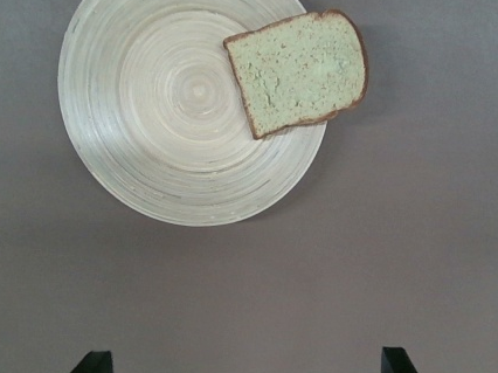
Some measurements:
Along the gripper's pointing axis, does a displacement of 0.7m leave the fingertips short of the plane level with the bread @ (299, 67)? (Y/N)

N.

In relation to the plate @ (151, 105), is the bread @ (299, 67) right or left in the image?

Right.

